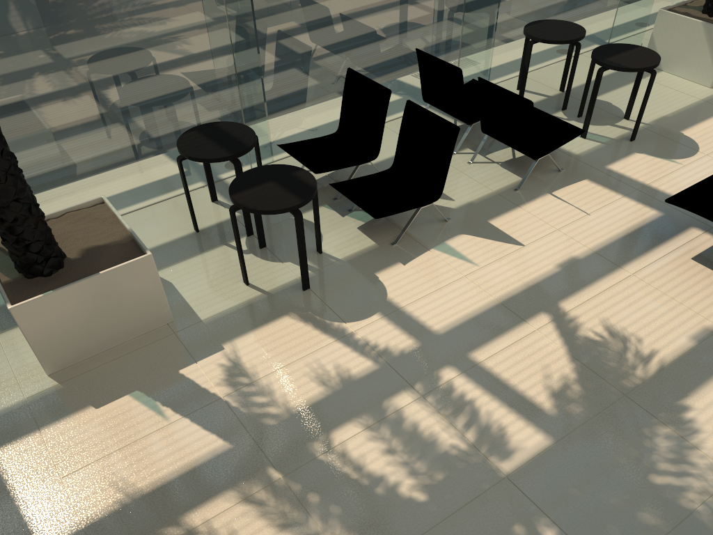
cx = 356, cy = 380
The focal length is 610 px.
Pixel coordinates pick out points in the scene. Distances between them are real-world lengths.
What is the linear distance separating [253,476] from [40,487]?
4.39 ft

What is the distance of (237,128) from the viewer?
535 centimetres

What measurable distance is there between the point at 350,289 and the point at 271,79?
248 cm

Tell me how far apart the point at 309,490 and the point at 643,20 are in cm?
799

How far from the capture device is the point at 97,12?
474 centimetres

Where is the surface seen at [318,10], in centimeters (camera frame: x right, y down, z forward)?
(-36, -352, 577)

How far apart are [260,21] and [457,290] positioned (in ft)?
10.1

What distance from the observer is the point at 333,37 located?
6.03 m

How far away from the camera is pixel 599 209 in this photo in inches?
226

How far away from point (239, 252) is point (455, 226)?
2.03 metres

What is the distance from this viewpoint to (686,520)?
140 inches

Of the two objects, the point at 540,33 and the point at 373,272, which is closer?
the point at 373,272

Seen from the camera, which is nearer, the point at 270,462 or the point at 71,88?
the point at 270,462

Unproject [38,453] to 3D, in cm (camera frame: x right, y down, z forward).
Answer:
(-208, 48, 397)

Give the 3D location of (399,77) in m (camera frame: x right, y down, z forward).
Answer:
(0.48, -3.38, 6.78)

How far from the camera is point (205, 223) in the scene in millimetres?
5730

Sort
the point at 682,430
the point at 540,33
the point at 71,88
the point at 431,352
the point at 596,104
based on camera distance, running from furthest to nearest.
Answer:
1. the point at 596,104
2. the point at 540,33
3. the point at 71,88
4. the point at 431,352
5. the point at 682,430

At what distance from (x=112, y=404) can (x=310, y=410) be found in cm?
139

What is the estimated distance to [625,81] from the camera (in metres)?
7.67

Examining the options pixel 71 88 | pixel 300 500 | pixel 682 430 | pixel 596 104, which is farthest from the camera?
pixel 596 104

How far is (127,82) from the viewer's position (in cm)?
517

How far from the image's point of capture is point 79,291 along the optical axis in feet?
13.7

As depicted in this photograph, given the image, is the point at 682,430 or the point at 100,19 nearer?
the point at 682,430
